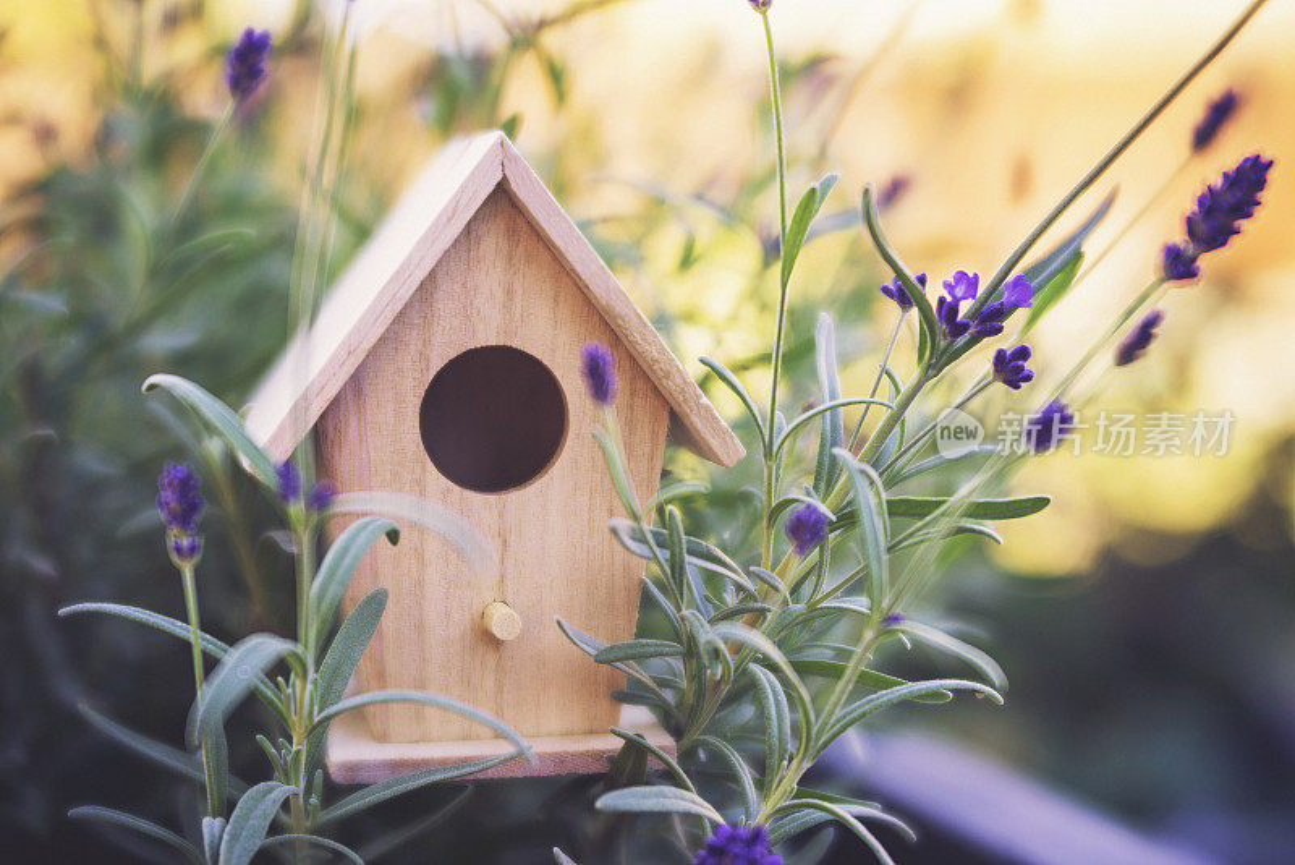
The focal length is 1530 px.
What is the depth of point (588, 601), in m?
0.266
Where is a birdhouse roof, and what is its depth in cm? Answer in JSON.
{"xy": [418, 258], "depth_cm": 24.2}
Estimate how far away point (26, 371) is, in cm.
30.2
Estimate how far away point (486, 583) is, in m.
0.260
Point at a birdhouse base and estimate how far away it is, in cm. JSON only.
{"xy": [428, 755], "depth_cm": 24.9}
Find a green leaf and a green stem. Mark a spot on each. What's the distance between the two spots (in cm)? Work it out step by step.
Green leaf: at (182, 635), depth ≈ 22.6 cm
Green stem: at (782, 222), depth ≈ 23.4 cm
Offset in the image plane ≈ 10.9 cm
Depth offset = 23.4 - 22.6 = 0.8 cm
Straight-line distance = sqrt(offset in the image plane^2 + depth offset^2) = sqrt(10.9^2 + 0.8^2) = 10.9 cm
